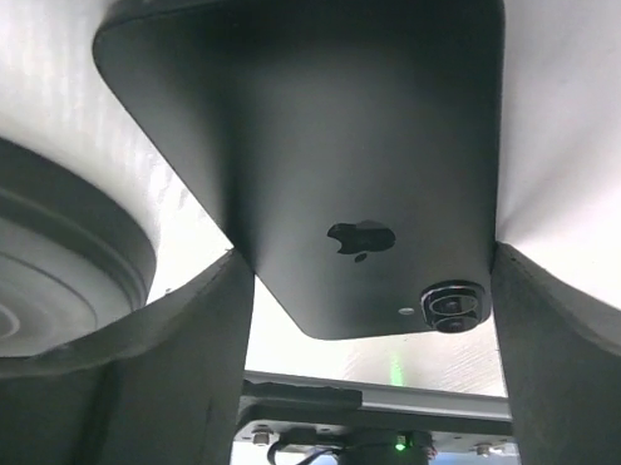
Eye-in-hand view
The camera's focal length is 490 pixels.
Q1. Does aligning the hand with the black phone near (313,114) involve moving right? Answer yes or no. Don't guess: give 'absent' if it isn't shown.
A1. No

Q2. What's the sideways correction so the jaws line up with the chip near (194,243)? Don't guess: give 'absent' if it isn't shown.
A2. absent

